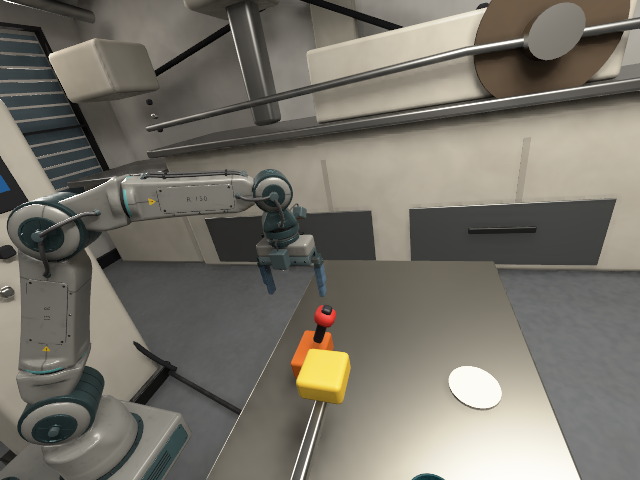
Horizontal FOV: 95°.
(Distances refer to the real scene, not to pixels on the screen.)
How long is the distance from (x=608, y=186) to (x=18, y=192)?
128.16 inches

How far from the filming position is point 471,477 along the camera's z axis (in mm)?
543

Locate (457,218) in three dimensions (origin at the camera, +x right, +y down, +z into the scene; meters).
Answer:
(1.061, -0.166, 2.265)

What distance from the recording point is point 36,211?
1.415ft

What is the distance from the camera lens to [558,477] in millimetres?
523

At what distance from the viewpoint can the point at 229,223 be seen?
292.4 centimetres

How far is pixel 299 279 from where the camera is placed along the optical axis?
2785 millimetres

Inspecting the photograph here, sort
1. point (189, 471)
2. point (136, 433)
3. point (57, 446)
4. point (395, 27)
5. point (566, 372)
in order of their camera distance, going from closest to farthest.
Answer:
point (57, 446) → point (136, 433) → point (189, 471) → point (566, 372) → point (395, 27)

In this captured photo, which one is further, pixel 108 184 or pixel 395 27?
pixel 395 27

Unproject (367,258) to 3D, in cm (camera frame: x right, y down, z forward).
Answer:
(43.1, 16.8, 266.3)

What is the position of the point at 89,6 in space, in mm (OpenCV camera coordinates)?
(-2687, -2722, 3422)

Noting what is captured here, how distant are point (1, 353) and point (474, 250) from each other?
2828 mm

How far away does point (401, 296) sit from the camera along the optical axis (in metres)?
1.027

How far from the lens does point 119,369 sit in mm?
1704

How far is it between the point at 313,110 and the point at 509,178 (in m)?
2.108

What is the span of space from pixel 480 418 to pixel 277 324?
5.895 ft

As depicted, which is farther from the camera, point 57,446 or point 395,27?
point 395,27

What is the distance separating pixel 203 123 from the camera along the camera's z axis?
3.715 meters

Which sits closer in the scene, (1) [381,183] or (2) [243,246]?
(1) [381,183]

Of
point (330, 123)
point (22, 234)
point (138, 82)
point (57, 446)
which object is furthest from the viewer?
point (138, 82)

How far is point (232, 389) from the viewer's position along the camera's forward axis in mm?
1814

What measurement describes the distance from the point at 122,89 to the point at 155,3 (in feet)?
3.916

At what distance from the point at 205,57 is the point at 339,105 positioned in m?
2.179
